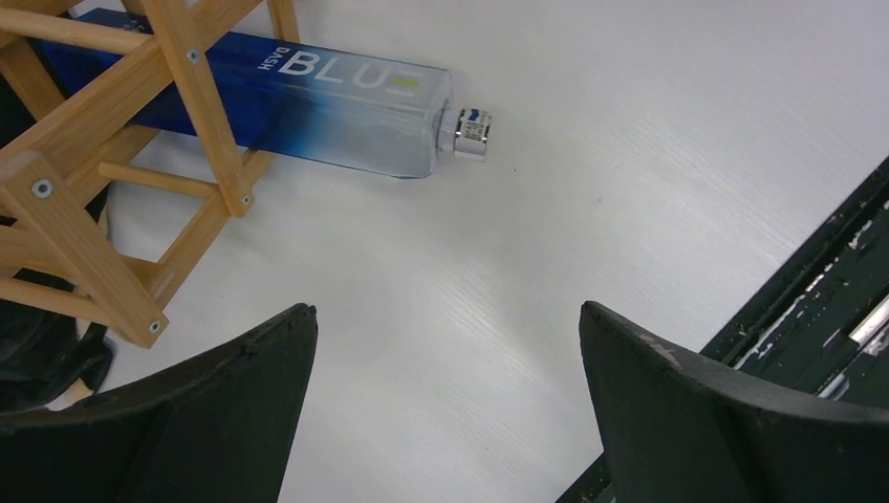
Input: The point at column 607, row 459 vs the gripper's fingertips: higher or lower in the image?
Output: Lower
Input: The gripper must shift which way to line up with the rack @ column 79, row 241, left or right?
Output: Left
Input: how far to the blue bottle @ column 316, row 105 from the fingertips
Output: 19.6 cm
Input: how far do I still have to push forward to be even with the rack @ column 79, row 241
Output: 5.1 cm
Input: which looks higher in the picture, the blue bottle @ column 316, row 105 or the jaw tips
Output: The blue bottle @ column 316, row 105
